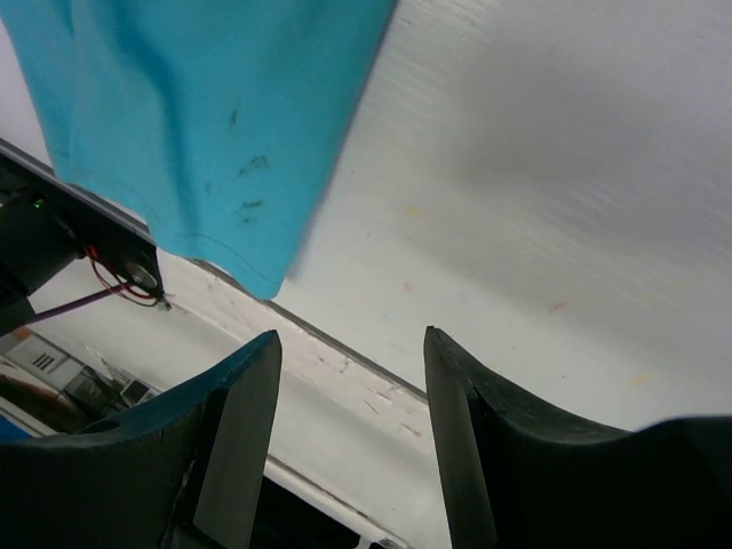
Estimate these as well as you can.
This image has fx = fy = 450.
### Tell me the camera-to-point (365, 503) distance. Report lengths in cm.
64.2 cm or so.

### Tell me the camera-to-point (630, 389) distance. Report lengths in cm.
21.2 cm or so.

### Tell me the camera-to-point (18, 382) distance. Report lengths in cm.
180.9 cm or so.

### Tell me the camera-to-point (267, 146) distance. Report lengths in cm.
20.1 cm or so.

